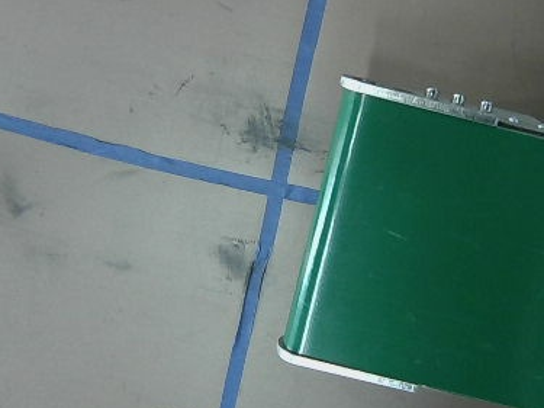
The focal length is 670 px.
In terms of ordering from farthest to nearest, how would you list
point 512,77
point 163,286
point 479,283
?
point 163,286, point 512,77, point 479,283

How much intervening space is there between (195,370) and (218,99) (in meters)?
0.187

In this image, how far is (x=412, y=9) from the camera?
15.31 inches

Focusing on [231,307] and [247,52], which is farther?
[231,307]

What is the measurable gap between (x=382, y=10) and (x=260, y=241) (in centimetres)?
16.4

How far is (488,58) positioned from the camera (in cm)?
38.9

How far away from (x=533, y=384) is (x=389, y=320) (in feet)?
0.288

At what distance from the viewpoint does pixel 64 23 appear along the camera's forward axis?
42.4cm

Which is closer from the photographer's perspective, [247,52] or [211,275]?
[247,52]

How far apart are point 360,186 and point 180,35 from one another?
6.02 inches

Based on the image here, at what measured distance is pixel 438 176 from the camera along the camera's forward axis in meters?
0.343

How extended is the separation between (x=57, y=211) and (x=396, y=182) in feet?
0.765

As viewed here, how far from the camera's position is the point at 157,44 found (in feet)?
1.373

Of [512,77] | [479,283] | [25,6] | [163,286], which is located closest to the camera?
[479,283]

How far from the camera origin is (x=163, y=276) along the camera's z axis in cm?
45.7

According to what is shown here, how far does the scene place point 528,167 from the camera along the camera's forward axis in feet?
1.100

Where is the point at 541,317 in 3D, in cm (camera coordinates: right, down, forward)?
(14.6, 6.2, 35.4)

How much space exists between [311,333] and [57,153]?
0.204 meters

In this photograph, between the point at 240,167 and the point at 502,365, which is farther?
the point at 240,167

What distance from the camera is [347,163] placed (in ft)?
1.139

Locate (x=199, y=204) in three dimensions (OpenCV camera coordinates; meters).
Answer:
(-0.046, 0.000, 0.440)

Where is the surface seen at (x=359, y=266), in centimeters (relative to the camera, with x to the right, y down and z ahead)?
(4.7, 3.4, 36.0)

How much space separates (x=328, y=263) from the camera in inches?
14.25
